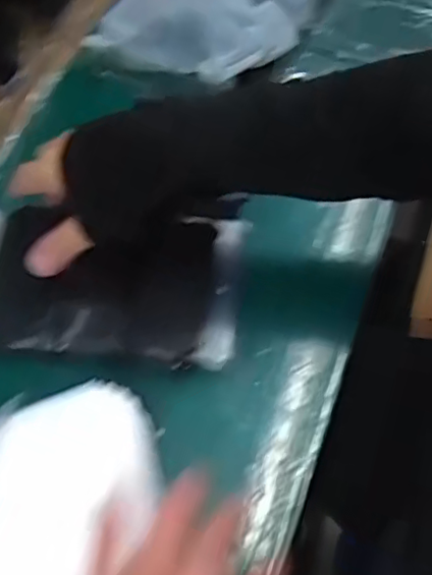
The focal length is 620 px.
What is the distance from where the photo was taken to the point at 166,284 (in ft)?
1.49

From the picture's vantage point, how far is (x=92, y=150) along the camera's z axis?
1.332 feet

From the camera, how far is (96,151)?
407 millimetres

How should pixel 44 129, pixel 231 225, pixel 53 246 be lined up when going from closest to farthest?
pixel 53 246 < pixel 231 225 < pixel 44 129

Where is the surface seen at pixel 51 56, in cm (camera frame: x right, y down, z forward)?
(-15.1, -21.4, 55.5)

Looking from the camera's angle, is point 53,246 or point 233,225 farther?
point 233,225

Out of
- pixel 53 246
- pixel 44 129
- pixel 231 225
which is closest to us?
pixel 53 246

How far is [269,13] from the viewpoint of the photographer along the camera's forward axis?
0.50 metres

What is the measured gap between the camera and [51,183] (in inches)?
14.63

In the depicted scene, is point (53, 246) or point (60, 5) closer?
point (53, 246)

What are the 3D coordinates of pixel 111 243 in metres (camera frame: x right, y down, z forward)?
(-0.074, -0.032, 0.439)

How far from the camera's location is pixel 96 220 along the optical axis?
17.00 inches

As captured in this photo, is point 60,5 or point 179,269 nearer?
point 179,269

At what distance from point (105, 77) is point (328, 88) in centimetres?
25.2

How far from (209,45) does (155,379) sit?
27.1cm

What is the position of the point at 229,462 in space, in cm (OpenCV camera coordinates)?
(0.8, 10.5, 38.9)

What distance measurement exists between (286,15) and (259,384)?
32.0 centimetres

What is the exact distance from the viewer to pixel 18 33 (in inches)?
22.19

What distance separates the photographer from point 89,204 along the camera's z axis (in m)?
0.43

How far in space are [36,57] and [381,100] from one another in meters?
0.36

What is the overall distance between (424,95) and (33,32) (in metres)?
0.39

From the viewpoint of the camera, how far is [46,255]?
38.7cm

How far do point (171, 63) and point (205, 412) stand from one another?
0.941 feet
